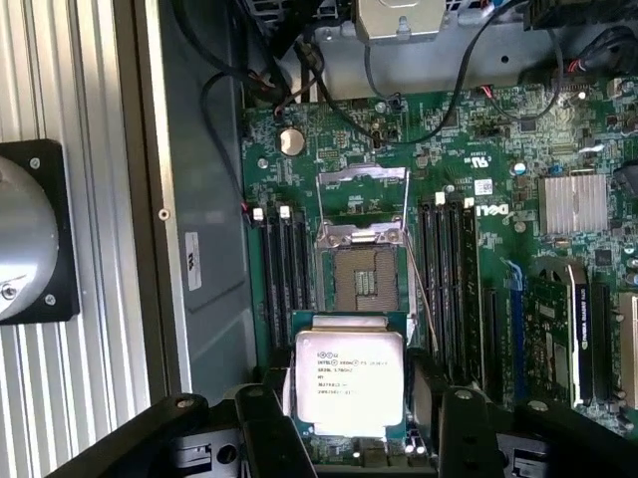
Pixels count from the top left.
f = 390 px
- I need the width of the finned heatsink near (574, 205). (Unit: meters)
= 0.047
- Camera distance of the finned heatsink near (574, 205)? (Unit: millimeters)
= 287
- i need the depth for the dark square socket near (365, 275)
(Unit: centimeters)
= 30.6
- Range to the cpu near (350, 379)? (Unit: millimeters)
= 139
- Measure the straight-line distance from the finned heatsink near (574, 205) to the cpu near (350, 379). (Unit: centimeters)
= 24.3
